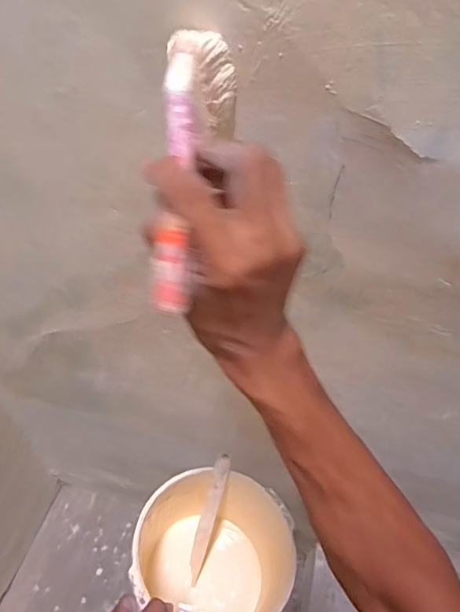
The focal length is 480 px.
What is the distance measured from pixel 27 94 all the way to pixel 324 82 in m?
0.25

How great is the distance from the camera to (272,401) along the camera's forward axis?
0.30m

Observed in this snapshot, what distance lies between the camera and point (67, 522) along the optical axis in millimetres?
1445

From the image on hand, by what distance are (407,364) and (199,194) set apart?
411 millimetres

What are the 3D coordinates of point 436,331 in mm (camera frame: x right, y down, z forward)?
(212, 26, 508)

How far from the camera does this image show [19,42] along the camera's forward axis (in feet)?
1.21

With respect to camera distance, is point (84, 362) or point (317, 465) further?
point (84, 362)

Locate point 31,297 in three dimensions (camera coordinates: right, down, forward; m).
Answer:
(-0.282, -0.012, 0.673)

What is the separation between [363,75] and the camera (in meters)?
0.31

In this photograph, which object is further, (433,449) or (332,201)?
(433,449)

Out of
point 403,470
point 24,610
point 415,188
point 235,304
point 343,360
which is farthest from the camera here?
point 24,610

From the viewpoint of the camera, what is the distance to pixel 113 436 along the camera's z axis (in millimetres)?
1423

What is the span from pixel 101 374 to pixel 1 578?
0.86 metres

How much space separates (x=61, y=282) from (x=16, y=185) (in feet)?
0.49

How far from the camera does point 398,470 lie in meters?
0.77

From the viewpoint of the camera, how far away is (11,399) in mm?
1056

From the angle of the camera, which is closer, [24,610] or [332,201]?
[332,201]

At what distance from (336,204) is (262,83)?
4.51 inches

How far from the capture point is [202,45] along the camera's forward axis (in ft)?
0.99

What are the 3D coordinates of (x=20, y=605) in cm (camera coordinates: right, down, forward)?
(-59.1, 84.4, 132.7)

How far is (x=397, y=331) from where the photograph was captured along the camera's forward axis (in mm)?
526

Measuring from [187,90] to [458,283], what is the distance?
0.985ft

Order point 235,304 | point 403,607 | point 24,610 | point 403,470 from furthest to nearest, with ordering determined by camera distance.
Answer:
point 24,610
point 403,470
point 403,607
point 235,304
